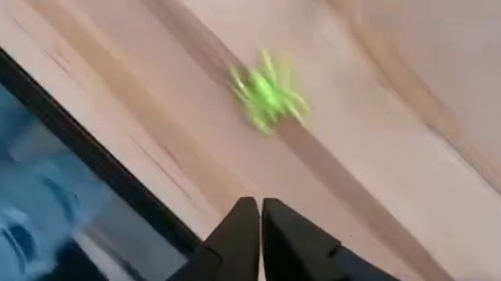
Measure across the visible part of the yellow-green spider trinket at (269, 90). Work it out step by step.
Real size ≈ 2.4 cm
Edges: (242, 104), (294, 78)
Apparent size = √((294 - 242)² + (104 - 78)²) = 58 px
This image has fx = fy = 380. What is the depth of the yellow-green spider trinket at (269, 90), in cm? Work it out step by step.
Distance = focal length · real size / apparent size = 380 · 2.4 / 58 = 15.7 cm
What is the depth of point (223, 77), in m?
0.154
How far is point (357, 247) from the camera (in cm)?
17.0
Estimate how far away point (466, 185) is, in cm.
13.7
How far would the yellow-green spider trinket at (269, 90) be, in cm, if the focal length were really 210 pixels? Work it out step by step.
Distance = focal length · real size / apparent size = 210 · 2.4 / 58 = 8.7 cm
